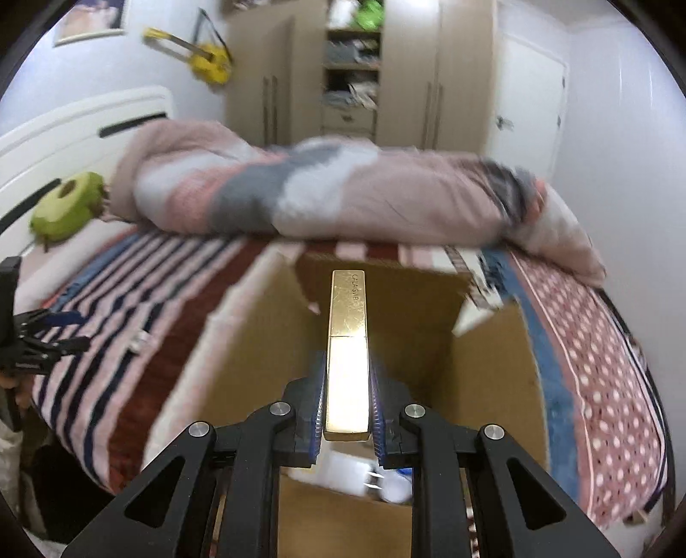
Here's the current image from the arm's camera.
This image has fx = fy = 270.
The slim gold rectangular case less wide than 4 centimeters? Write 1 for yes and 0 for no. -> 1
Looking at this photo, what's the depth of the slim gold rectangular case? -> approx. 11.5 centimeters
